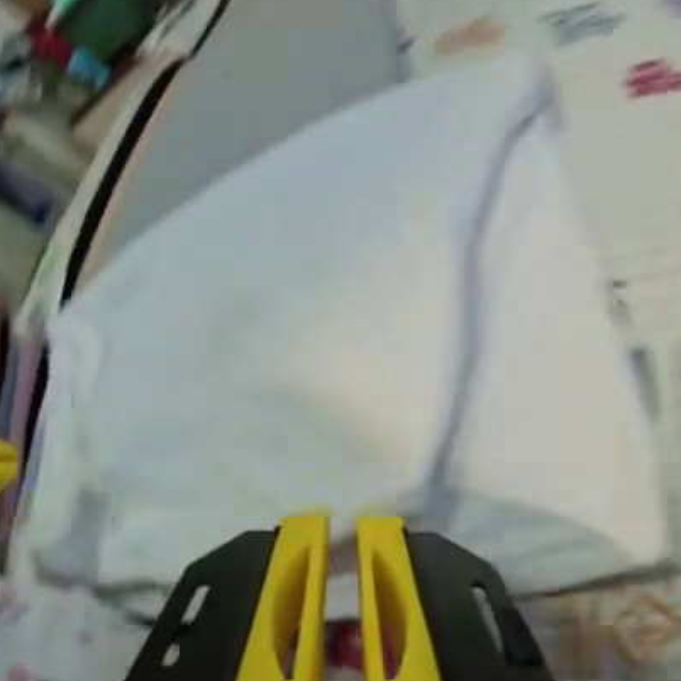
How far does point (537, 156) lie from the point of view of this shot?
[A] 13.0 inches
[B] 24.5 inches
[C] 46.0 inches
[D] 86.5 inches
A
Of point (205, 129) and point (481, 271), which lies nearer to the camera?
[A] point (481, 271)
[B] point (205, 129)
A
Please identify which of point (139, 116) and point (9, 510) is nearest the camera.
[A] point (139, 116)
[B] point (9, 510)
B
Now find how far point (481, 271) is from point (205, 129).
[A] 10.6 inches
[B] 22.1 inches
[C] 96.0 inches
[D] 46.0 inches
B
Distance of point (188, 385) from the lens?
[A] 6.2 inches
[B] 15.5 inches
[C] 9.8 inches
B
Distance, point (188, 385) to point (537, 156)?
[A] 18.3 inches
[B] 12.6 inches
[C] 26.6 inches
B
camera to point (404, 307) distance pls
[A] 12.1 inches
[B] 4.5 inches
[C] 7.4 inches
A
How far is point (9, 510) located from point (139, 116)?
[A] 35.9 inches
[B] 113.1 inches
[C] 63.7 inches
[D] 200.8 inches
A
